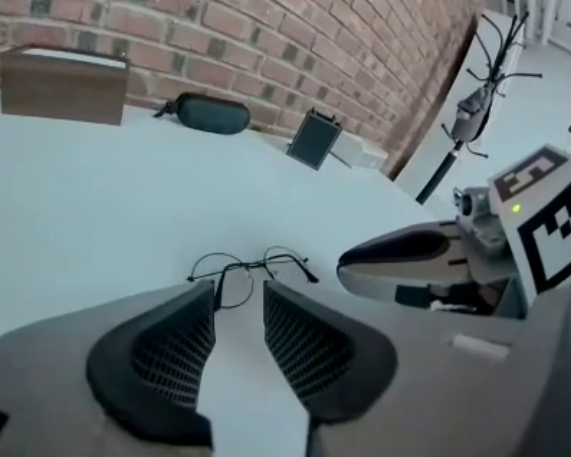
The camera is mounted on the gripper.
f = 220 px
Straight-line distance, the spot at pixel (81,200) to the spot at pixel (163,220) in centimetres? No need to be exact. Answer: 9
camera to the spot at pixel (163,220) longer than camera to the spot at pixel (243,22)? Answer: No.
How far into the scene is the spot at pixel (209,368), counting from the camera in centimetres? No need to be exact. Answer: 14
